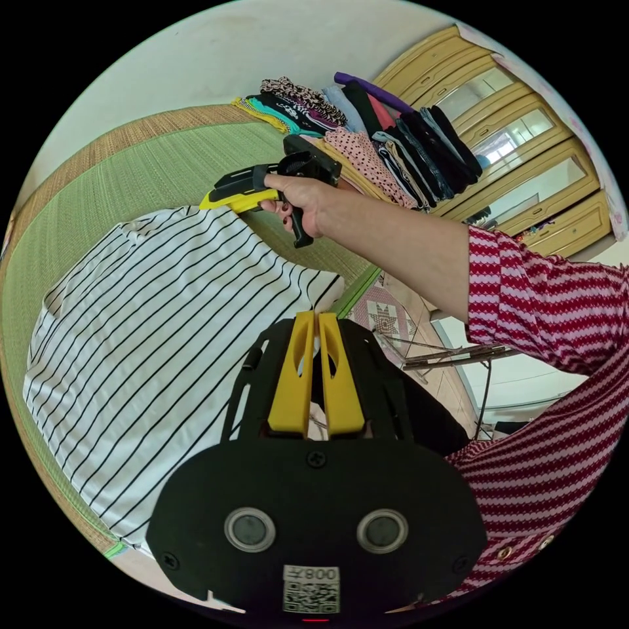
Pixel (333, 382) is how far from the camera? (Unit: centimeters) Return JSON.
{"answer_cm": 7.7}
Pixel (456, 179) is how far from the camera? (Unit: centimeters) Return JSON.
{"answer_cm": 47.7}
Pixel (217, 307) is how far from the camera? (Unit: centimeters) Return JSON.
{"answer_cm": 20.6}
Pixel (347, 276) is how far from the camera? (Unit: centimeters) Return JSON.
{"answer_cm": 35.1}
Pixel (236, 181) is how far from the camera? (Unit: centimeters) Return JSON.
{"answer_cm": 18.1}
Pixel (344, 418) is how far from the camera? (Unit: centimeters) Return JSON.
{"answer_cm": 6.4}
